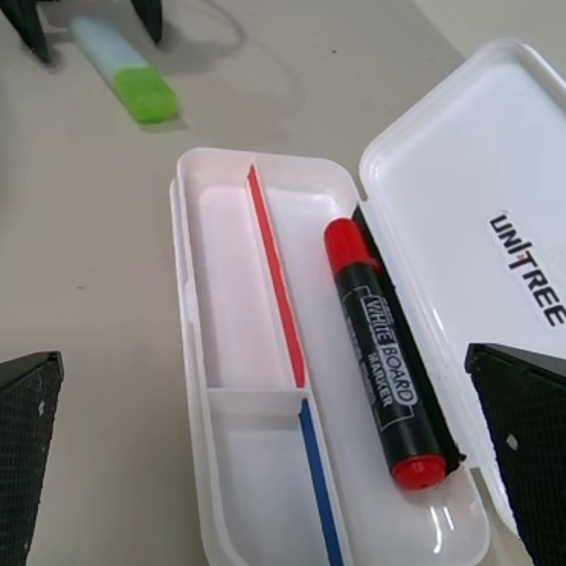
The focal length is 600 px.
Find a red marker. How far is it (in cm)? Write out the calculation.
Location: (412, 452)
Endpoints: (359, 361), (401, 347)
Apparent size = sqrt((401 - 359)^2 + (361 - 347)^2) = 44 px
True size: about 1.6 cm
Depth = focal length * true size / apparent size = 600 * 1.6 / 44 = 21.8 cm
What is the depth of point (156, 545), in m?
0.189
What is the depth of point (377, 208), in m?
0.280
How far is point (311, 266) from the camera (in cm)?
27.1
